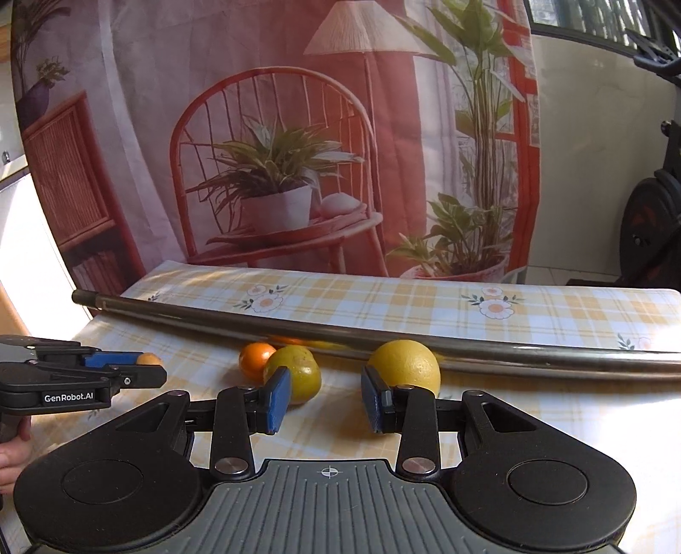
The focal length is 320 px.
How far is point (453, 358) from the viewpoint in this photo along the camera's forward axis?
0.236 m

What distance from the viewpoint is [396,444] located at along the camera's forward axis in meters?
0.206

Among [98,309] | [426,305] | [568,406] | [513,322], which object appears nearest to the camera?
[568,406]

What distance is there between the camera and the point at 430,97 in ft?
1.795

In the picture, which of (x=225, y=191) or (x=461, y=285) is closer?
(x=461, y=285)

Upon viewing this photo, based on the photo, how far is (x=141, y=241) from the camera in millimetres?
575

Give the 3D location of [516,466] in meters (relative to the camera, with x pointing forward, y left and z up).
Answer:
(0.051, -0.040, -0.035)

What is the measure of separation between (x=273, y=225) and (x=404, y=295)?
0.363 meters

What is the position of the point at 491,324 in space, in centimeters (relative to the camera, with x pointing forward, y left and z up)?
(28.8, -16.5, -2.5)

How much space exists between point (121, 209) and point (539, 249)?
54.27 inches

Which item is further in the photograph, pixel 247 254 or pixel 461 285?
pixel 247 254

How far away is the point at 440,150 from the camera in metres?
0.617

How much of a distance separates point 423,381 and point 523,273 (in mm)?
886

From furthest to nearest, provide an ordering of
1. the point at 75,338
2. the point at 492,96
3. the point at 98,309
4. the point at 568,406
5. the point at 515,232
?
the point at 515,232, the point at 492,96, the point at 98,309, the point at 75,338, the point at 568,406

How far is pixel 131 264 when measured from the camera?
589 mm

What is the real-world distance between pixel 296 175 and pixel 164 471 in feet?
1.964

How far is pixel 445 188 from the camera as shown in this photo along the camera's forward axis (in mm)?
668

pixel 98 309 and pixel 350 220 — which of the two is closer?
pixel 98 309

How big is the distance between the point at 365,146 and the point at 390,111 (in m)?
0.093

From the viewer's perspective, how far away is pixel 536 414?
191 mm

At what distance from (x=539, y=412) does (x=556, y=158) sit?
1.133m

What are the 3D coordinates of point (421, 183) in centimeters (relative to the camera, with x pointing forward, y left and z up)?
(65.5, -21.1, 25.6)

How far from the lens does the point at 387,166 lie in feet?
2.034
